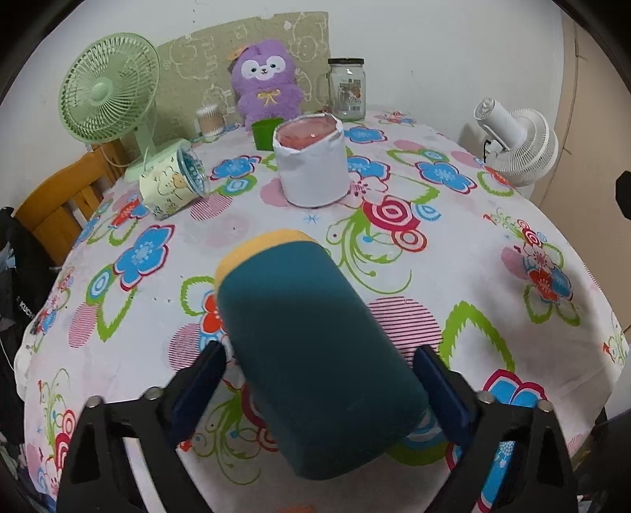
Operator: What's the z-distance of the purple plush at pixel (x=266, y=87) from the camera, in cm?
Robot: Somewhere near 36.4cm.
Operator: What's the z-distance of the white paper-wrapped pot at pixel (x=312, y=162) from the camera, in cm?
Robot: Somewhere near 18.2cm.
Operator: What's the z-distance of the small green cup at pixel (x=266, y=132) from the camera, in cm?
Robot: Somewhere near 30.8cm.
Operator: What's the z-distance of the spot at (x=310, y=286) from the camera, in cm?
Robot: Somewhere near 9.6cm.
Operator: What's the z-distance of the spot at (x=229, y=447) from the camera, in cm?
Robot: Somewhere near 10.2cm.
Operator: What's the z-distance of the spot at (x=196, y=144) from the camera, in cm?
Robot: Somewhere near 43.7cm.
